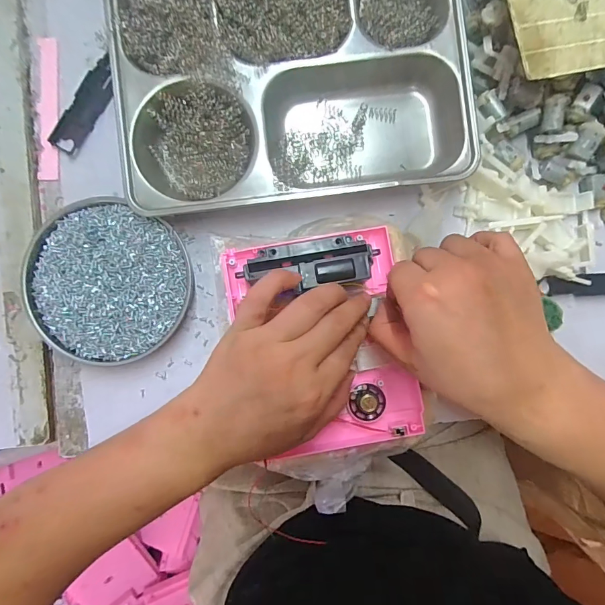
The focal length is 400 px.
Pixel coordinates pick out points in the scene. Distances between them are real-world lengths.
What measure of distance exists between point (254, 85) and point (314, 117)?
0.187 ft

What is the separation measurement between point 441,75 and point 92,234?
0.321 meters

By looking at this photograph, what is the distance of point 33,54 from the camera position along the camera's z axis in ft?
1.149

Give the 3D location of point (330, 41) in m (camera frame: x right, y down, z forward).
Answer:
(0.022, -0.208, 0.320)

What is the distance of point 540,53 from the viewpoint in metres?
0.284

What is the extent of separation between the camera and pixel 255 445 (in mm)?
252

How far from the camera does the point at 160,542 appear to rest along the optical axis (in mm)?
805

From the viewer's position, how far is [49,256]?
32.8 centimetres

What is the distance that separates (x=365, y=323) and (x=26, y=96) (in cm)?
34.8

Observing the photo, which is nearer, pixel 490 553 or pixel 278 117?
pixel 278 117

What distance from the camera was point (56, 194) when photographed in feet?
1.148

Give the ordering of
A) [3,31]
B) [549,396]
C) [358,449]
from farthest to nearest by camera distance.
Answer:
1. [3,31]
2. [358,449]
3. [549,396]

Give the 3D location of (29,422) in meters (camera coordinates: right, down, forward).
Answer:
(-0.231, 0.101, 0.339)

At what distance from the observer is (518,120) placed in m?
0.334

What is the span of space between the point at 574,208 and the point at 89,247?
0.410 metres

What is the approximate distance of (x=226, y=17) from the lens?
1.037 ft

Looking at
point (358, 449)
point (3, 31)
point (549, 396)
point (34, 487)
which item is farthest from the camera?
point (3, 31)

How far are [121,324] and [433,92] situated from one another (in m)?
0.328

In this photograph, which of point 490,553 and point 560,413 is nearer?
point 560,413

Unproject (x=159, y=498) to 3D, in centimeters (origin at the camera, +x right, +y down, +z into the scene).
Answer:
(-8.6, 11.9, 24.4)

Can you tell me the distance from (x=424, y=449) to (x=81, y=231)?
1.210 feet

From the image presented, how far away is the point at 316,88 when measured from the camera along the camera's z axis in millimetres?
343
